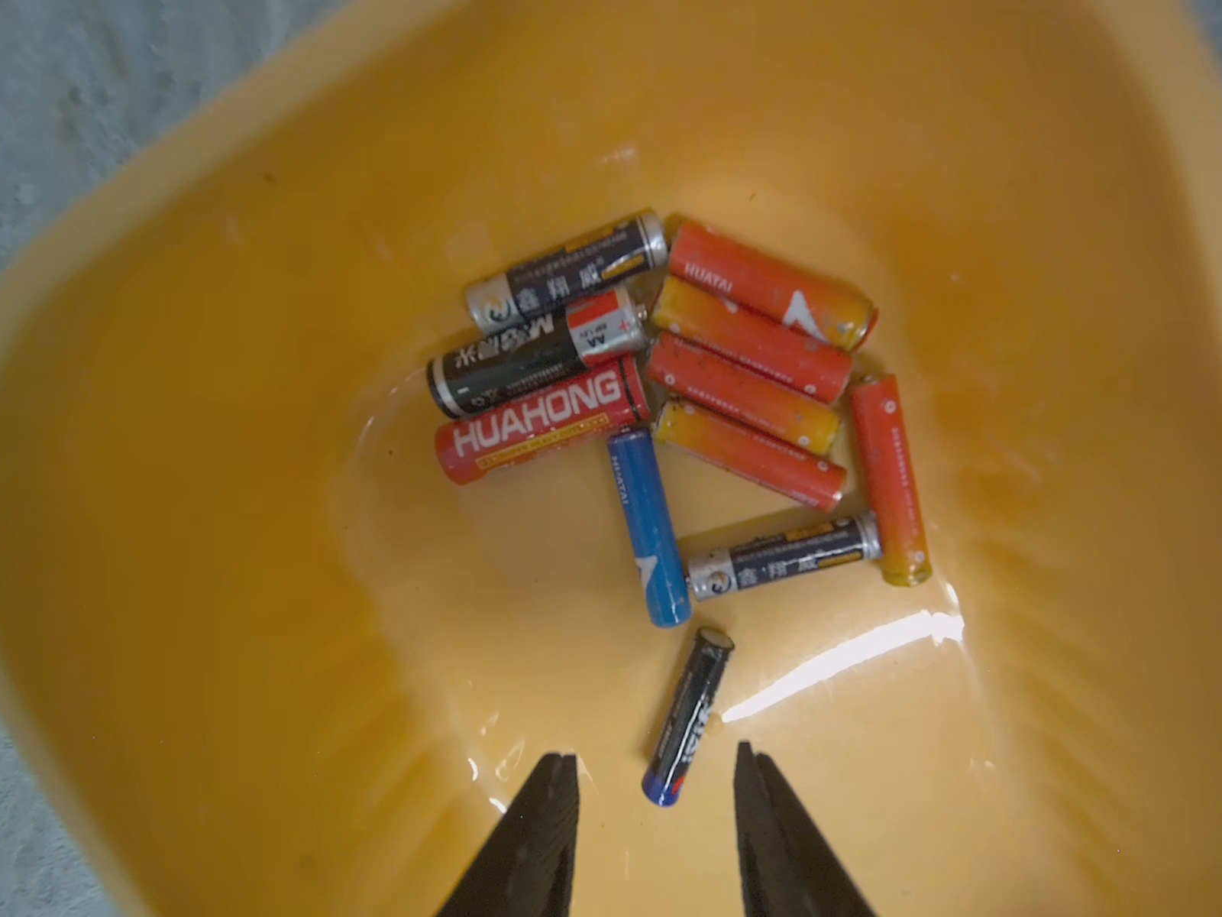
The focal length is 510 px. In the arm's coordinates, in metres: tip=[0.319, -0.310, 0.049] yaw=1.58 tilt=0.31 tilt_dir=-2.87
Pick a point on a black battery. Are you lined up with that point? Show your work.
Black battery: pixel (706, 663)
Going straight down, the gripper lands at: (672, 671)
Offset right in the picture ≈ 0.008 m
Offset up in the picture ≈ 0.004 m
Picture right, in the arm's axes = (cos(yaw), sin(yaw)) = (cos(1.58), sin(1.58)) = (-0.009, 1.000)
Picture up, in the arm's axes = (-sin(yaw), cos(yaw)) = (-1.000, -0.009)
Move = offset right × picture right + offset up × picture up = 0.008 × (-0.009, 1.000) + 0.004 × (-1.000, -0.009) = (-0.004, 0.008) m
New position = tip + move = (0.319, -0.310) + (-0.004, 0.008) = (0.315, -0.302) m
Length of the move = √((-0.004)² + 0.008²) = 0.009 m
Lined up (within 0.02 m)? 0.009 < 0.02, so yes
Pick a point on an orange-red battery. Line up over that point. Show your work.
Orange-red battery: pixel (874, 393)
Going straight down, the gripper lands at: (672, 671)
Offset right in the picture ≈ 0.042 m
Offset up in the picture ≈ 0.064 m
Picture right, in the arm's axes = (cos(yaw), sin(yaw)) = (cos(1.58), sin(1.58)) = (-0.009, 1.000)
Picture up, in the arm's axes = (-sin(yaw), cos(yaw)) = (-1.000, -0.009)
Move = offset right × picture right + offset up × picture up = 0.042 × (-0.009, 1.000) + 0.064 × (-1.000, -0.009) = (-0.064, 0.041) m
New position = tip + move = (0.319, -0.310) + (-0.064, 0.041) = (0.255, -0.269) m
Length of the move = √((-0.064)² + 0.041²) = 0.076 m
Lined up to begin with (within 0.02 m)? 0.076 ≥ 0.02, so no
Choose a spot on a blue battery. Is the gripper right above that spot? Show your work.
Blue battery: pixel (629, 447)
Going straight down, the gripper lands at: (672, 671)
Offset right in the picture ≈ -0.010 m
Offset up in the picture ≈ 0.052 m
Picture right, in the arm's axes = (cos(yaw), sin(yaw)) = (cos(1.58), sin(1.58)) = (-0.009, 1.000)
Picture up, in the arm's axes = (-sin(yaw), cos(yaw)) = (-1.000, -0.009)
Move = offset right × picture right + offset up × picture up = -0.010 × (-0.009, 1.000) + 0.052 × (-1.000, -0.009) = (-0.052, -0.010) m
New position = tip + move = (0.319, -0.310) + (-0.052, -0.010) = (0.267, -0.320) m
Length of the move = √((-0.052)² + (-0.010)²) = 0.053 m
Lined up (within 0.02 m)? 0.053 ≥ 0.02, so no
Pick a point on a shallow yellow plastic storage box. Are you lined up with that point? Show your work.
Shallow yellow plastic storage box: pixel (293, 644)
Going straight down, the gripper lands at: (672, 671)
Offset right in the picture ≈ -0.080 m
Offset up in the picture ≈ 0.014 m
Picture right, in the arm's axes = (cos(yaw), sin(yaw)) = (cos(1.58), sin(1.58)) = (-0.009, 1.000)
Picture up, in the arm's axes = (-sin(yaw), cos(yaw)) = (-1.000, -0.009)
Move = offset right × picture right + offset up × picture up = -0.080 × (-0.009, 1.000) + 0.014 × (-1.000, -0.009) = (-0.013, -0.080) m
New position = tip + move = (0.319, -0.310) + (-0.013, -0.080) = (0.306, -0.390) m
Length of the move = √((-0.013)² + (-0.080)²) = 0.081 m
Lined up (within 0.02 m)? 0.081 ≥ 0.02, so no
